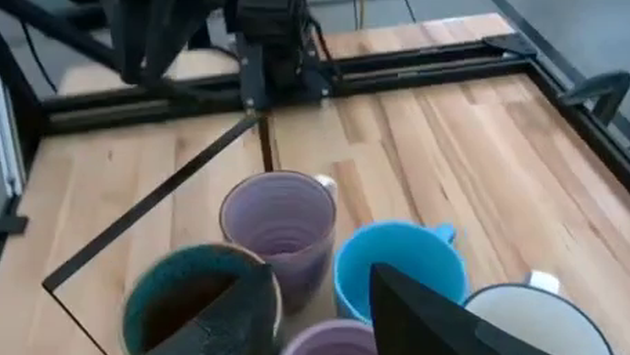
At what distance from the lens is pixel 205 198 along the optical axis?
54.8 centimetres

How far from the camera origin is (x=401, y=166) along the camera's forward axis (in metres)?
0.579

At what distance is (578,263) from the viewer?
474mm

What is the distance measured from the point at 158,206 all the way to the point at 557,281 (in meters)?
0.450

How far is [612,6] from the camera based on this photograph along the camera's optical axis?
2654 millimetres

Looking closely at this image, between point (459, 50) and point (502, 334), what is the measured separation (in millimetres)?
723

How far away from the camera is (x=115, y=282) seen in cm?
46.3

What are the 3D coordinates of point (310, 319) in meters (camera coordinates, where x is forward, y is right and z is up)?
(0.385, -0.005, -0.125)

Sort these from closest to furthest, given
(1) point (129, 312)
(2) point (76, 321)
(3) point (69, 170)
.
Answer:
(1) point (129, 312)
(2) point (76, 321)
(3) point (69, 170)

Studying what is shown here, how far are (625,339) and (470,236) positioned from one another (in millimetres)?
162

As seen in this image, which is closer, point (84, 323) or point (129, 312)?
point (129, 312)

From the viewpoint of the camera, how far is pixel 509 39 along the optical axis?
745 millimetres

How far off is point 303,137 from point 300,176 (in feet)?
0.877

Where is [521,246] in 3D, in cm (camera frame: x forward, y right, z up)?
(48.9, 22.0, -7.5)

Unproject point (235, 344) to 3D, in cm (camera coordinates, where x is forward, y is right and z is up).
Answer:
(6.3, -1.2, -2.4)

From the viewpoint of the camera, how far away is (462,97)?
2.220 feet

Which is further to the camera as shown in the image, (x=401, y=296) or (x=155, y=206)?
(x=155, y=206)

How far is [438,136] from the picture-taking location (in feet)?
2.025

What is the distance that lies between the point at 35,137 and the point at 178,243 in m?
0.308

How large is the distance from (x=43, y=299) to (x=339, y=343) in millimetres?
349

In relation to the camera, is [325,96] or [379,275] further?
[325,96]

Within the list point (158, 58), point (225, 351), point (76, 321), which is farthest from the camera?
point (76, 321)

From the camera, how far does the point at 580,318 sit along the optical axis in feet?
0.871
